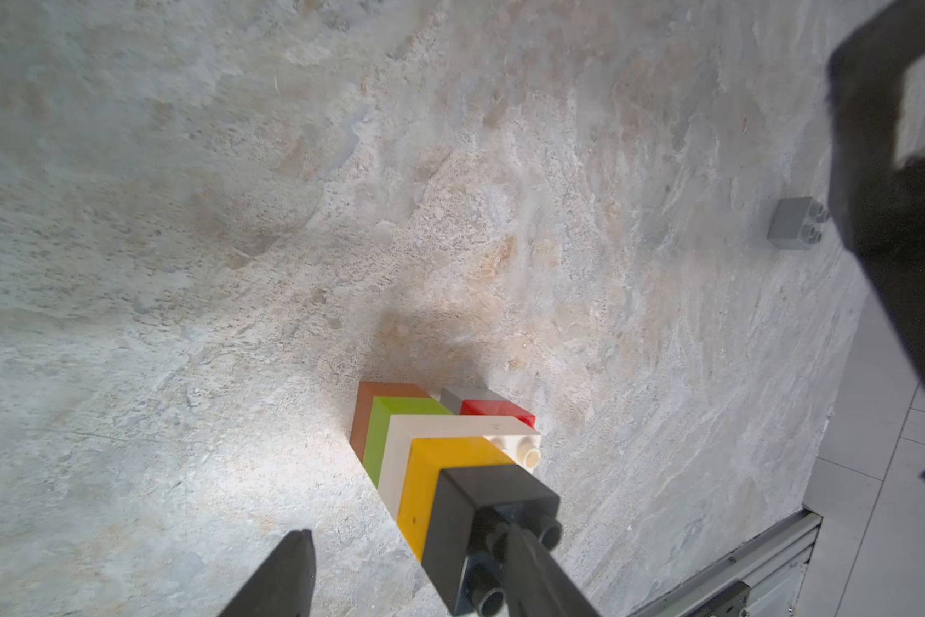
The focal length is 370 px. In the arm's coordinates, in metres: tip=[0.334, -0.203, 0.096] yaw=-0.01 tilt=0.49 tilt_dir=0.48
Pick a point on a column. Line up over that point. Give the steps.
Column: pixel (446, 463)
Spot straight below the gripper: (332, 412)
Offset right in the image: about 0.018 m
Offset up in the image: about 0.009 m (measured parallel to the ground, though from here the point appears below the landing spot)
Image right, in the arm's axes = (cos(yaw), sin(yaw)) = (cos(-0.01), sin(-0.01)) = (1.000, -0.010)
Image up, in the arm's axes = (-sin(yaw), cos(yaw)) = (0.010, 1.000)
Move = offset right * image right + offset up * image up = 0.018 * (1.000, -0.010) + 0.009 * (0.010, 1.000) = (0.018, 0.009) m
Target = tip + move = (0.334, -0.203) + (0.018, 0.009) = (0.352, -0.194) m
Distance to move = sqrt(0.018^2 + 0.009^2) = 0.02012 m
Lined up already (within 0.02 m)? 0.02012 >= 0.02, so no
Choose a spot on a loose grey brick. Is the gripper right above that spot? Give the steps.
Loose grey brick: pixel (795, 224)
Spot straight below the gripper: (332, 412)
Offset right in the image: about 0.361 m
Offset up in the image: about 0.082 m
Image right, in the arm's axes = (cos(yaw), sin(yaw)) = (cos(-0.01), sin(-0.01)) = (1.000, -0.010)
Image up, in the arm's axes = (-sin(yaw), cos(yaw)) = (0.010, 1.000)
Move = offset right * image right + offset up * image up = 0.361 * (1.000, -0.010) + 0.082 * (0.010, 1.000) = (0.362, 0.078) m
Target = tip + move = (0.334, -0.203) + (0.362, 0.078) = (0.696, -0.125) m
Distance to move = sqrt(0.362^2 + 0.078^2) = 0.370 m
Lined up (within 0.02 m)? 0.370 >= 0.02, so no
